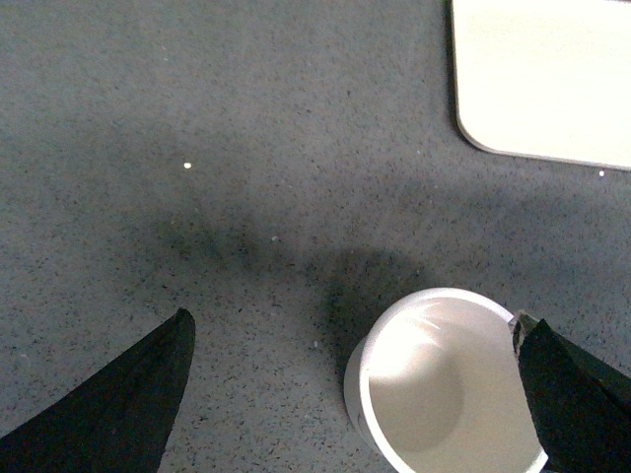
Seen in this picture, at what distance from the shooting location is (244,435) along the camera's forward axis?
24.4 cm

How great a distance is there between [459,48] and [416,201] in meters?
0.192

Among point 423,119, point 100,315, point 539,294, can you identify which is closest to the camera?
point 100,315

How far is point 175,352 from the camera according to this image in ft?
0.289

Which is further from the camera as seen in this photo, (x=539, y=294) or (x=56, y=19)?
(x=56, y=19)

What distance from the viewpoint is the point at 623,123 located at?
1.200 ft

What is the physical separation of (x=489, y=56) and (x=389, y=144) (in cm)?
16.3

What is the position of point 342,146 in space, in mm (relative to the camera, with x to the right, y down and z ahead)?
(23, -81, 331)

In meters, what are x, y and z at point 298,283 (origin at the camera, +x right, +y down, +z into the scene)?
(-0.012, 0.029, 0.281)

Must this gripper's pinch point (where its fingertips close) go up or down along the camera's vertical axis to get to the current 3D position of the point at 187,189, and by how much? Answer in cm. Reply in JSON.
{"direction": "up", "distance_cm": 6.2}

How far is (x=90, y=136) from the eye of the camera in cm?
31.5

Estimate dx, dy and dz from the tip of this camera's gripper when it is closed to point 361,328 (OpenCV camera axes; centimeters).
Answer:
(2.3, 3.9, 17.2)

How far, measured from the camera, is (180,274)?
275mm

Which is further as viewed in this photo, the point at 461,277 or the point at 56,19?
the point at 56,19

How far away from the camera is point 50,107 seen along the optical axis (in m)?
0.325

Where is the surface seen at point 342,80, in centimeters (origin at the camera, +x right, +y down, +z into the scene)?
(2.6, -15.0, 36.4)

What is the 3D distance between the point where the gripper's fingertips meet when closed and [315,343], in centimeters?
17.3

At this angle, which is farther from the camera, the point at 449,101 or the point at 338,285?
the point at 449,101

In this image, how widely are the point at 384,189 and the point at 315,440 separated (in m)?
0.190

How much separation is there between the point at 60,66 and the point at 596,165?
48.3 centimetres

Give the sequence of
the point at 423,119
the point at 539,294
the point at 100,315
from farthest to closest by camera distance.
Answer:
the point at 423,119 → the point at 539,294 → the point at 100,315

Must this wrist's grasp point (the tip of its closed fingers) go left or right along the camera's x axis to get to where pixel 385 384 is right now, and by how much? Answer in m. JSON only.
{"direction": "right", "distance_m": 0.038}

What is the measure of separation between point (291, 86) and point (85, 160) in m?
0.183

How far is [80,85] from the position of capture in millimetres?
338

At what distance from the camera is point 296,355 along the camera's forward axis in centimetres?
26.4

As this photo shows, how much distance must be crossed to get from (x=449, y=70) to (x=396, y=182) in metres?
0.151

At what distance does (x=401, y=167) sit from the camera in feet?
1.075
